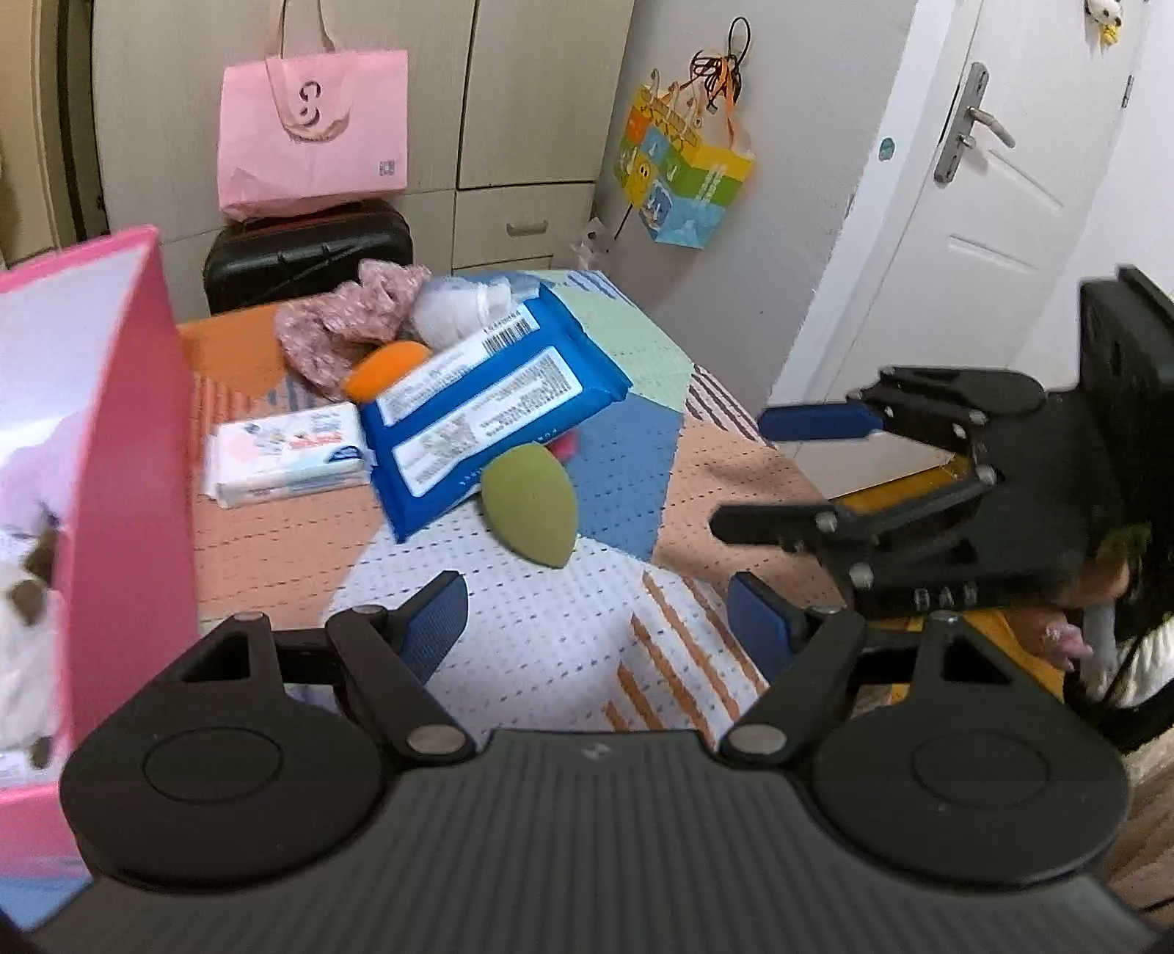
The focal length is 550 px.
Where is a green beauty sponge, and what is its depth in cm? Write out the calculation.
Location: (527, 494)
Endpoints: (516, 448), (545, 565)
Size in the image = sqrt((545 - 516)**2 + (565 - 448)**2) = 121 px
Real size ~ 5.3 cm
Depth = focal length * real size / size in the image = 550 * 5.3 / 121 = 24.1 cm
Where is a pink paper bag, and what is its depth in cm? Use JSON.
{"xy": [312, 130], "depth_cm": 65.9}
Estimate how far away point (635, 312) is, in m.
0.432
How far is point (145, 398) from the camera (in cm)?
17.4
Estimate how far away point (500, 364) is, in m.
0.254
